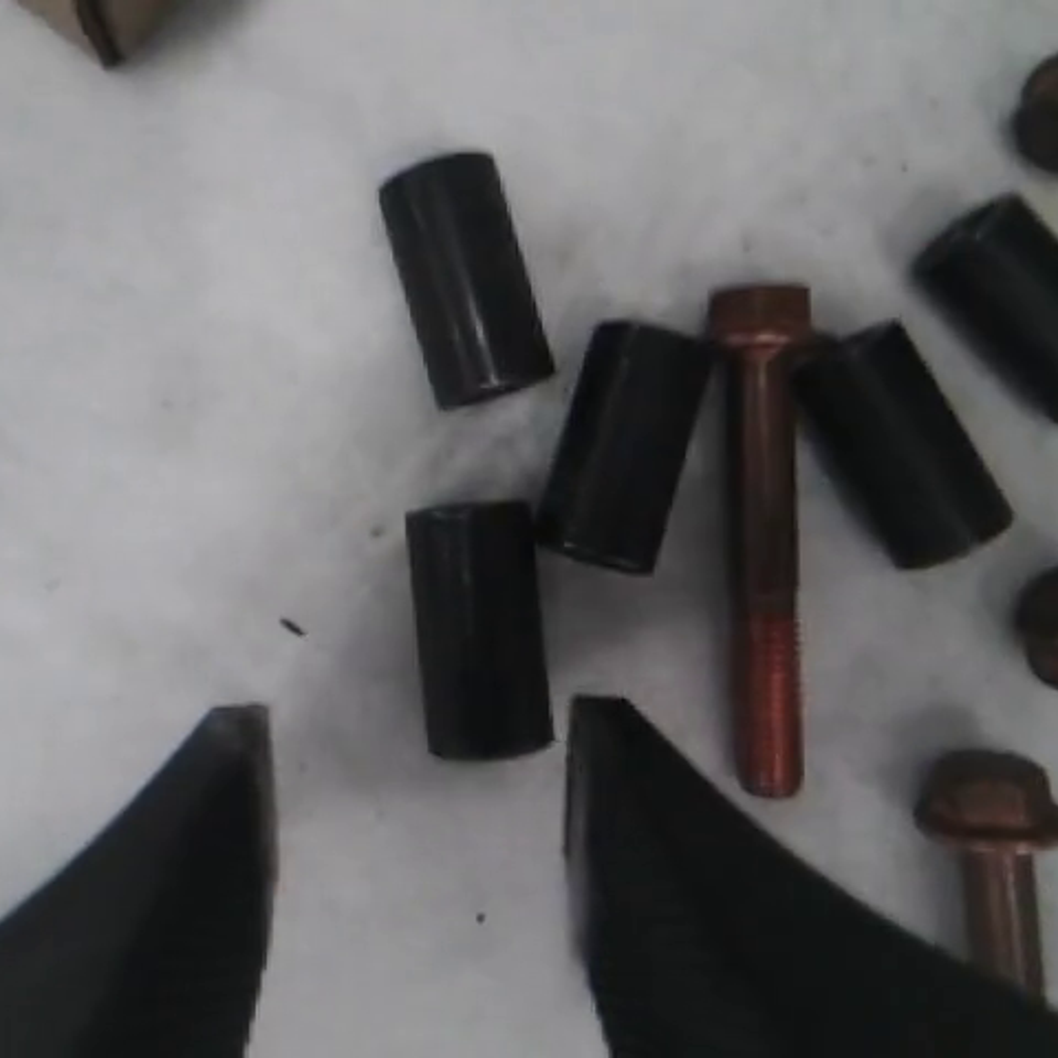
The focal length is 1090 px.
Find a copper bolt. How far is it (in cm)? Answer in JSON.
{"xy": [759, 532], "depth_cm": 17.0}
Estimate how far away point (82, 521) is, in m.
0.169
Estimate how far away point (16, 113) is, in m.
0.176
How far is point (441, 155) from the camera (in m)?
0.166
